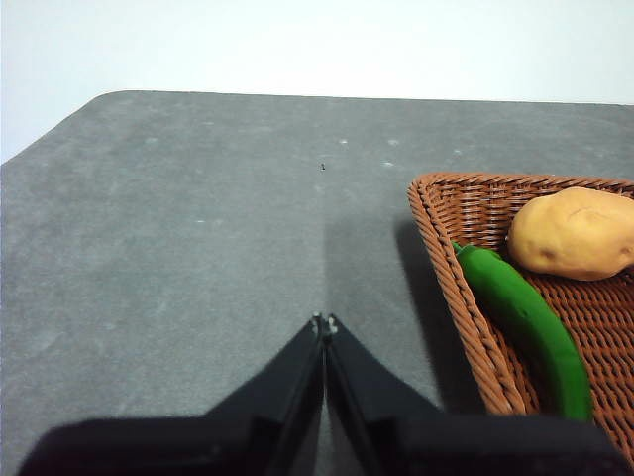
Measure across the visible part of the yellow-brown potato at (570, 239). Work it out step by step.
Real size ≈ 6.3 cm
Edge pixels: (570, 187), (570, 277)
Apparent size = 277 - 187 = 90 px
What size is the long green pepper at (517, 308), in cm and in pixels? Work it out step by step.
Real size ≈ 12.5 cm
Edge pixels: (473, 246), (591, 413)
Apparent size = √((591 - 473)² + (413 - 246)²) = 204 px
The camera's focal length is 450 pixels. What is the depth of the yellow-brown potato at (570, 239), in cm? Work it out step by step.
Depth = focal length × real size / apparent size = 450 × 6.3 / 90 = 31.5 cm
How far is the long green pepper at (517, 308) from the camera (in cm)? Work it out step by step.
Depth = focal length × real size / apparent size = 450 × 12.5 / 204 = 27.6 cm
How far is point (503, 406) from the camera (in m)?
0.184
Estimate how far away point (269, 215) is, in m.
0.414
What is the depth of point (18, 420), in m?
0.233
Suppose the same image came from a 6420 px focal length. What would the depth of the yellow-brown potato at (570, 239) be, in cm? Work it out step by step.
Depth = focal length × real size / apparent size = 6420 × 6.3 / 90 = 449.4 cm
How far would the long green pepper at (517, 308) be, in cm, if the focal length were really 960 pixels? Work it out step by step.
Depth = focal length × real size / apparent size = 960 × 12.5 / 204 = 58.8 cm
